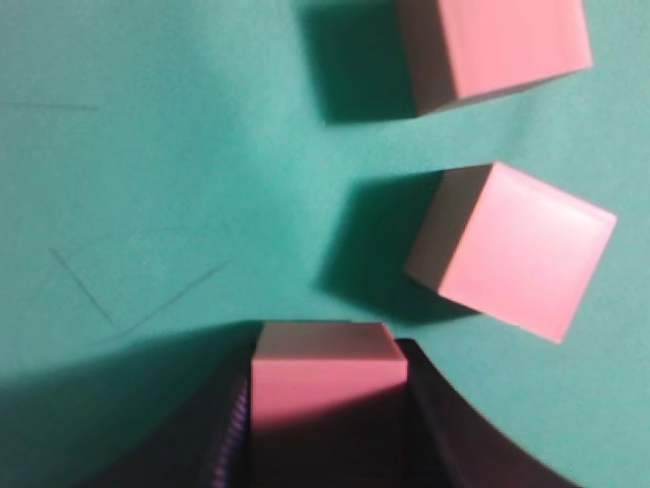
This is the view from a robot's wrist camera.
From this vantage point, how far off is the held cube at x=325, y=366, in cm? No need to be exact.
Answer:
The camera is 9 centimetres from the held cube at x=325, y=366.
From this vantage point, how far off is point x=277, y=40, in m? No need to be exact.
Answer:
Close to 0.13 metres.
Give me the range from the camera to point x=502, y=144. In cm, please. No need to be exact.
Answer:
It's roughly 13 centimetres from the lens.
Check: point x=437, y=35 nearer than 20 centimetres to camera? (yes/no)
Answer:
yes
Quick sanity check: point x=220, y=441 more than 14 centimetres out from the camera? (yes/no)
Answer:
no
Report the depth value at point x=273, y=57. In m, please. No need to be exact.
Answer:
Approximately 0.13 metres.
